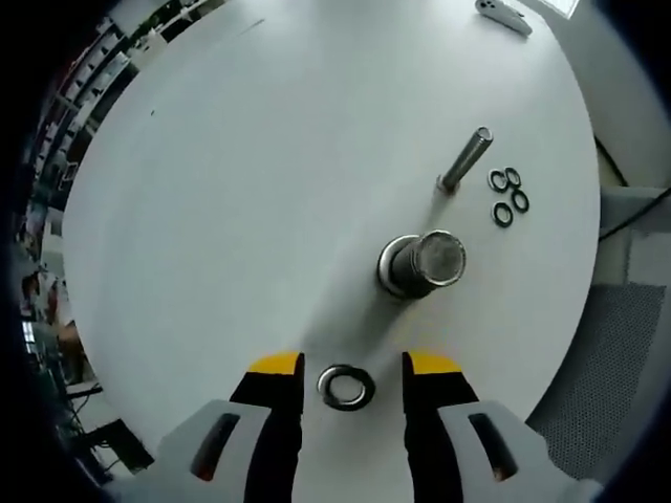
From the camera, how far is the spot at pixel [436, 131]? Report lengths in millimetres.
141 millimetres
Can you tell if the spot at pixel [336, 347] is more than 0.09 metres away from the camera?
yes
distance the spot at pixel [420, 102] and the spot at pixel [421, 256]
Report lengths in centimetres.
15.5 centimetres
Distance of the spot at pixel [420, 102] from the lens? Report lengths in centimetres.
14.5 centimetres
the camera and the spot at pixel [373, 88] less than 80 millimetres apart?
no
